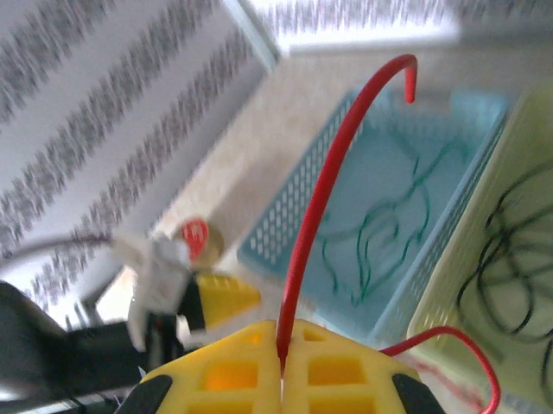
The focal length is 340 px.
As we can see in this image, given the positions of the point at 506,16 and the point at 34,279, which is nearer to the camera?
the point at 506,16

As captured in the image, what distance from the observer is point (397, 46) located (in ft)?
2.000

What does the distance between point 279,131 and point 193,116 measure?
23.6 centimetres

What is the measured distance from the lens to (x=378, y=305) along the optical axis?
38.9 centimetres

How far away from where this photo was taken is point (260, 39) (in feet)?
2.640

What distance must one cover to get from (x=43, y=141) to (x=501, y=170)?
2.289 feet

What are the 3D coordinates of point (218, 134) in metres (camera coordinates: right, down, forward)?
(-0.144, -0.188, 0.835)

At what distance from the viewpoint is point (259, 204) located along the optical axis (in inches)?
22.97

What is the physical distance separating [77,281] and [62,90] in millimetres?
382

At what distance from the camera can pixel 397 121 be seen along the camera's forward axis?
0.471 meters

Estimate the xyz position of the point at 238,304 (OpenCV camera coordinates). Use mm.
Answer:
(-36, 90, 328)

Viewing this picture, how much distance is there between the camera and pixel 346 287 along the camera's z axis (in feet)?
1.377

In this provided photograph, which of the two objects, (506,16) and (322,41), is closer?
(506,16)

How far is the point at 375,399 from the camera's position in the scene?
0.189 feet

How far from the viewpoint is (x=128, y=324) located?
0.784 ft

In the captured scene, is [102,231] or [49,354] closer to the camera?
[49,354]

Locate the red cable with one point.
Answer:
(320, 216)

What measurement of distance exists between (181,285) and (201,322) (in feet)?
0.341
